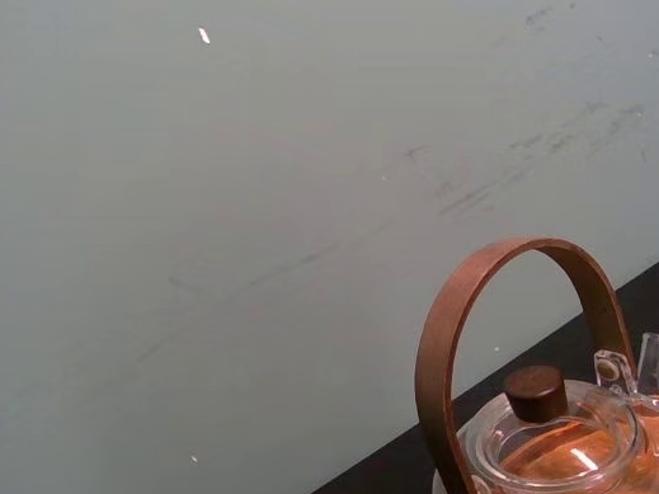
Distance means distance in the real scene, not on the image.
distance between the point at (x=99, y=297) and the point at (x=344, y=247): 19.3 cm.
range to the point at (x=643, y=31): 45.4 cm.
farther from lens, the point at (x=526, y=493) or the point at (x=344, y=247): The point at (x=344, y=247).
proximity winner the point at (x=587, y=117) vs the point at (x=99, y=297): The point at (x=99, y=297).
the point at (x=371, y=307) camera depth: 42.6 cm.
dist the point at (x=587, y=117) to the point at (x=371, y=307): 26.2 cm.
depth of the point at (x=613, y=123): 46.3 cm.
